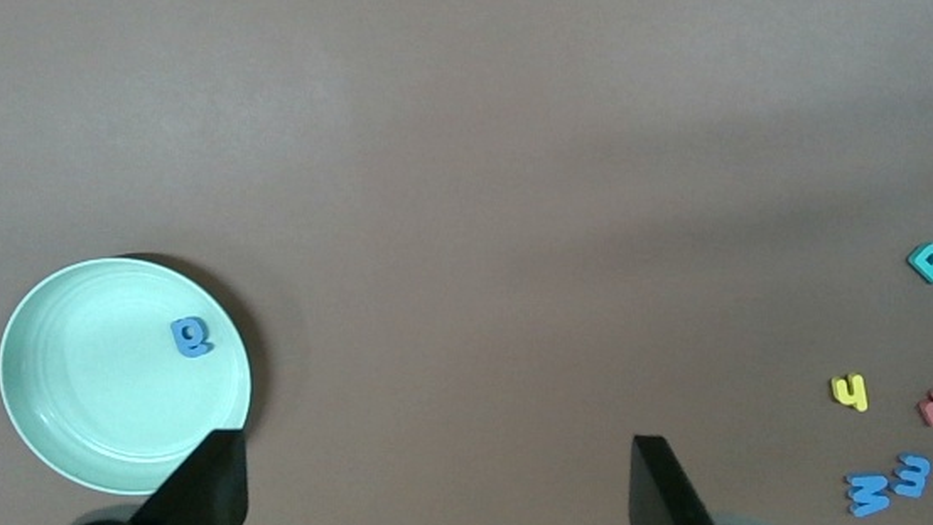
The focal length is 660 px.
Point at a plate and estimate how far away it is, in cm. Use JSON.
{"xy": [107, 399], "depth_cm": 54.3}
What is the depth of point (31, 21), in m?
0.500
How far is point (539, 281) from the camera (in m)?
0.541
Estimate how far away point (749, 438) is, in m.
0.567
